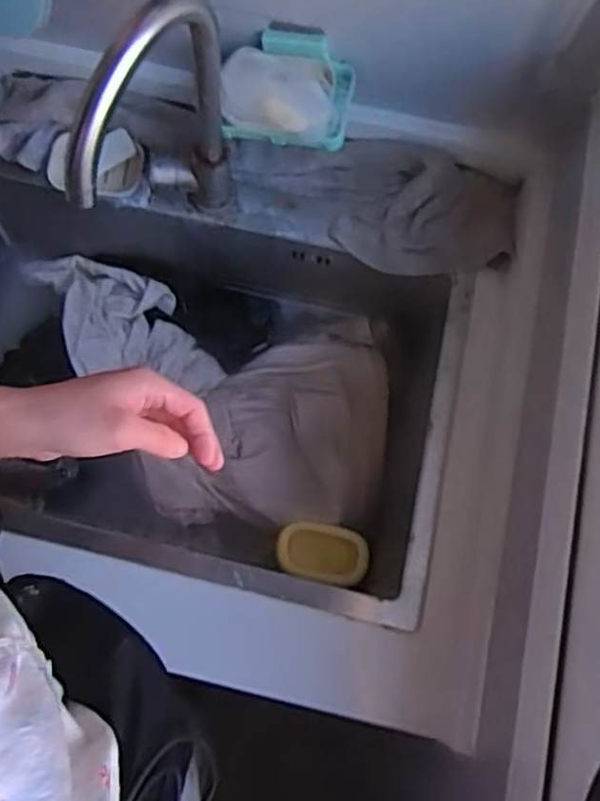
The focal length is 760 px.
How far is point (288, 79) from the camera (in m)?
0.711
